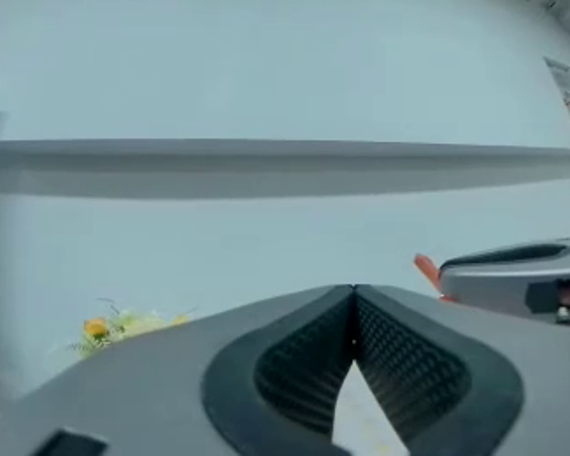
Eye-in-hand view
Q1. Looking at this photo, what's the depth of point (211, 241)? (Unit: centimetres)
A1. 91.8 centimetres

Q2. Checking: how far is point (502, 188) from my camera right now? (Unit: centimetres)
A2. 100.5 centimetres

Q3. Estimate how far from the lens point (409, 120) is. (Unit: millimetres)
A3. 848 millimetres

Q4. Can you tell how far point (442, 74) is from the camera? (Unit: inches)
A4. 34.9 inches

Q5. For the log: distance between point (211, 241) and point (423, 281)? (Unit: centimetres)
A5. 78.0 centimetres

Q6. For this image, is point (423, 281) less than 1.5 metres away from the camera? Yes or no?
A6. Yes

